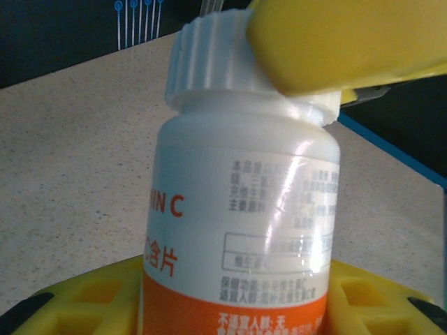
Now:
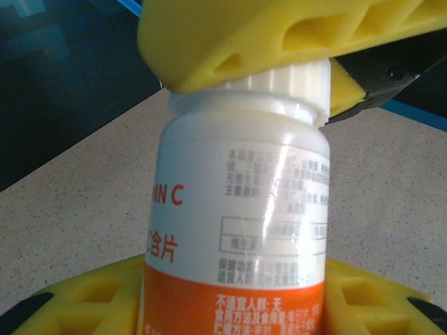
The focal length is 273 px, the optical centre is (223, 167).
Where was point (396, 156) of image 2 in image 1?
hidden
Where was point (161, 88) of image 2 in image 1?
[119, 49]
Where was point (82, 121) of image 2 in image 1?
[17, 62]
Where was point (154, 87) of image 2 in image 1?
[109, 46]
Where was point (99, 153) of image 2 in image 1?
[35, 104]
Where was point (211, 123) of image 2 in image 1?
moved
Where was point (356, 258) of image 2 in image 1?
hidden
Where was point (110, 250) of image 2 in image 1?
[37, 213]
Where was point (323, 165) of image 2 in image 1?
moved
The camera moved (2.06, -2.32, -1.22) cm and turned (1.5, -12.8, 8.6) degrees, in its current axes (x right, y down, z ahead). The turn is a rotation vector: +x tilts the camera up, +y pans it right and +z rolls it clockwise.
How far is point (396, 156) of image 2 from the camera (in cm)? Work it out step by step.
In image 1: hidden, so can't triangulate
Estimated depth ≈ 47.9 cm
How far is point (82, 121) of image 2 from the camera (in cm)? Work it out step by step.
In image 1: (17, 62)
Lens distortion: small
Without the rotation = (17, 62) rotated by (-1.5, 12.8, -8.6) degrees = (91, 106)
Disparity in y = 106 - 121 = -15 px
Pixels from centre = 106 - 167 = -61 px
Depth = (focal length * move down - pixels from centre * move ahead) / disparity = (273 * (-2.32) - (-61) * (-1.22)) / (-15) = (-633.36 - 74.42) / (-15) = -707.78 / (-15) = 47.2 cm
